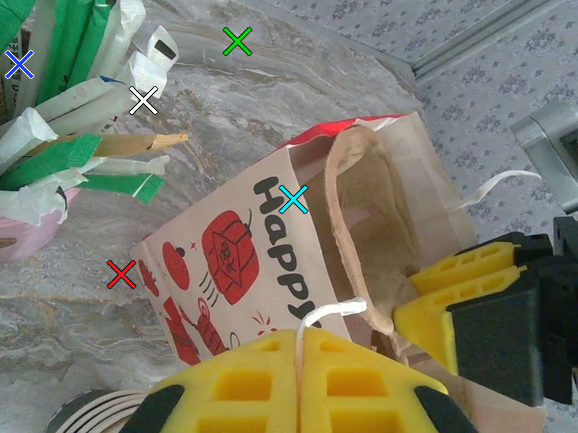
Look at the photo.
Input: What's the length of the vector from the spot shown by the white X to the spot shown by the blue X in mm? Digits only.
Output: 217
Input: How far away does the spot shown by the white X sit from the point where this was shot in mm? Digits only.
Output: 387
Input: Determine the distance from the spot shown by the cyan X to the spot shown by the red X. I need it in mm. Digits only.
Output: 251
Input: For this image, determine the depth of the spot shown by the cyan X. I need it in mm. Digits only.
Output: 150
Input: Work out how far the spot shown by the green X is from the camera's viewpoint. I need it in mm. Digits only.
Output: 494
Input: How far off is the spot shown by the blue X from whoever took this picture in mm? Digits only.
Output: 178
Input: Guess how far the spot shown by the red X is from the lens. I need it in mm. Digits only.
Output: 331
